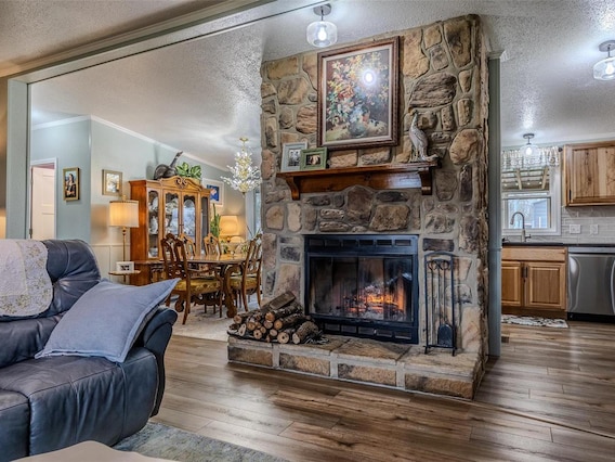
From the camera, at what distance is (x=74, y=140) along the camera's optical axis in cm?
571

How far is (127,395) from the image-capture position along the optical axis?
184 centimetres

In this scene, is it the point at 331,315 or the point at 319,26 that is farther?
the point at 331,315

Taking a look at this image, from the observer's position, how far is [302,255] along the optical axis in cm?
339

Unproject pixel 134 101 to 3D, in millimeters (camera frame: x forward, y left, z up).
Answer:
(4815, 2021, 1518)

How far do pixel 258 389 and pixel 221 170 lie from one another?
6.24 m

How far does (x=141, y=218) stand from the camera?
6017mm

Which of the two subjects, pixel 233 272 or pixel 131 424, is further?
pixel 233 272

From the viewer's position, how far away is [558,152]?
5318mm

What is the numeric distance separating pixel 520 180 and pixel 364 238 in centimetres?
362

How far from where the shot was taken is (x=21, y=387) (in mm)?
1560

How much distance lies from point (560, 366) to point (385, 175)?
6.47ft

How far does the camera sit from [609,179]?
4895 mm

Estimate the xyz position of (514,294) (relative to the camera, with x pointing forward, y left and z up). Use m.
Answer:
(4.95, -2.58, -0.79)

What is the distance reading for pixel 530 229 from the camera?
5.64m

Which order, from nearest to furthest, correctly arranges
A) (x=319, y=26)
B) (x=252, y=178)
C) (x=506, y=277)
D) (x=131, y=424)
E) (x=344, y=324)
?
(x=131, y=424) → (x=319, y=26) → (x=344, y=324) → (x=506, y=277) → (x=252, y=178)

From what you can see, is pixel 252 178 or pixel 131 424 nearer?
pixel 131 424

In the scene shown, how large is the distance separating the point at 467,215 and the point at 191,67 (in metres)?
2.78

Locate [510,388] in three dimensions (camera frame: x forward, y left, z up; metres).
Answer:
(2.58, -1.32, -1.02)

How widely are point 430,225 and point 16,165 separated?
391cm

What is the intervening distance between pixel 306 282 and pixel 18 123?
3230 mm

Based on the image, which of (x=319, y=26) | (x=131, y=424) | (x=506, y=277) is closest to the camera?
(x=131, y=424)

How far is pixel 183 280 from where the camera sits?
485 cm
